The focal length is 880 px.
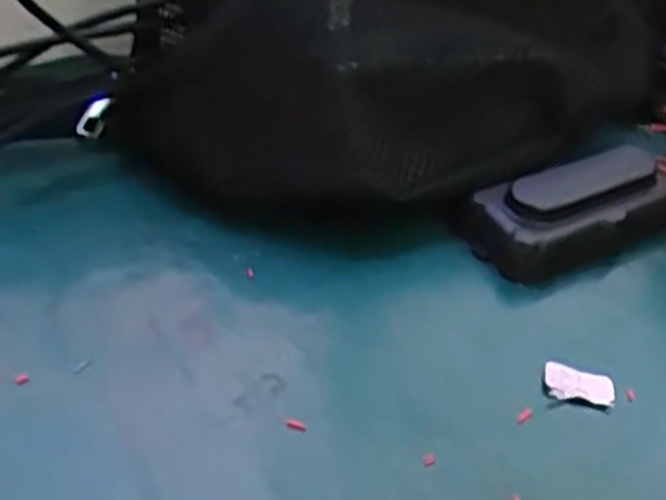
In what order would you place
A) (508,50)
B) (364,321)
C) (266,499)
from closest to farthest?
(266,499), (364,321), (508,50)

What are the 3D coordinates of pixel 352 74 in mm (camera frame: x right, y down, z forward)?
(8, -73, 367)

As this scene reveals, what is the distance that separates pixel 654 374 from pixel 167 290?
196 mm

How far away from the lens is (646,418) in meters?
0.324

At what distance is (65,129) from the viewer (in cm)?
42.1

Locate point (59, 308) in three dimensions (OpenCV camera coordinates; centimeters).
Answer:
(-10.7, 2.3, 34.6)

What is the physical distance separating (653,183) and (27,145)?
291 mm

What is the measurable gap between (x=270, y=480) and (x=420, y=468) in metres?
0.050

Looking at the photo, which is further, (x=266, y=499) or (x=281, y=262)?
(x=281, y=262)

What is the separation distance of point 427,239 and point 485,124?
0.060 meters

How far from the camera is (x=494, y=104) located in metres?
0.396

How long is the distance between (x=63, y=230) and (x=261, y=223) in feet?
0.276

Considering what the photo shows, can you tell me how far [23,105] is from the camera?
1.339ft

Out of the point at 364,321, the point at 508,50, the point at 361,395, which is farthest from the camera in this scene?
the point at 508,50

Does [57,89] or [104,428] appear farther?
[57,89]

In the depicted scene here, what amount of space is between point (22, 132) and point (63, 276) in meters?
0.093

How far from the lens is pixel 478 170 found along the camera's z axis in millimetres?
395

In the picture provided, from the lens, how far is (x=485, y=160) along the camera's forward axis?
397 millimetres

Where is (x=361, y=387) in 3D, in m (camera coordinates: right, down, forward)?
(0.010, 0.050, 0.316)

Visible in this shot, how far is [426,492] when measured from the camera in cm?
28.4

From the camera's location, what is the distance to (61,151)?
419 mm

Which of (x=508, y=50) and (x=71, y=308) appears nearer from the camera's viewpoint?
(x=71, y=308)

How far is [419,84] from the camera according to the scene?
38.2 centimetres
